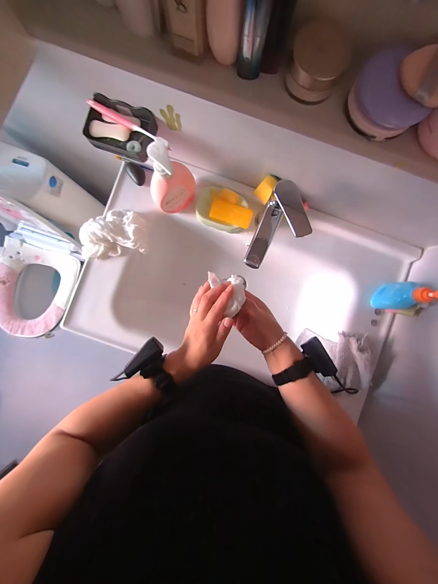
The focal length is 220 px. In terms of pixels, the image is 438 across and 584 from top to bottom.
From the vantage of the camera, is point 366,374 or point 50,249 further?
point 50,249

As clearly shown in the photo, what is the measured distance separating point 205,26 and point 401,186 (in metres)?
0.514

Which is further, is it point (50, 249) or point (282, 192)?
point (50, 249)

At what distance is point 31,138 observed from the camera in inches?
29.37

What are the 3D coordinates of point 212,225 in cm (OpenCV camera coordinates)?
(-1.6, -17.3, 56.9)

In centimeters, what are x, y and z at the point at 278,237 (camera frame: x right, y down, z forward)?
(18.2, -16.6, 67.8)

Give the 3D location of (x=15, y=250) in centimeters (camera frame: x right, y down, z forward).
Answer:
(-91.6, -18.8, 99.4)

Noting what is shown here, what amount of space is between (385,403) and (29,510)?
634mm

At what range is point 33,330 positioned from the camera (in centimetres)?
100.3

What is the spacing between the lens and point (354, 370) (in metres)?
0.567

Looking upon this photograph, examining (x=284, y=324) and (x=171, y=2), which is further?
(x=284, y=324)

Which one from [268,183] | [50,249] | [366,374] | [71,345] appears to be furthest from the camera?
[71,345]

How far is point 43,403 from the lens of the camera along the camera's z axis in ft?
5.396

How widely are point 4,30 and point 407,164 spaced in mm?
435

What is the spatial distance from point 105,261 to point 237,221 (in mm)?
359

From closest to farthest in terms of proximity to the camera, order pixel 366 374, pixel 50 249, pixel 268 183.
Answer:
pixel 268 183 < pixel 366 374 < pixel 50 249

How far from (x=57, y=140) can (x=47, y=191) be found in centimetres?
26.1

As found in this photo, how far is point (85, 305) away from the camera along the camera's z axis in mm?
581

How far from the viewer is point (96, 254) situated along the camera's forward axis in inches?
22.03

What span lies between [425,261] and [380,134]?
0.494 m

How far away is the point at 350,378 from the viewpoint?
1.851 ft

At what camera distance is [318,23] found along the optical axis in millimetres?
199

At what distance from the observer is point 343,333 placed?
23.11 inches
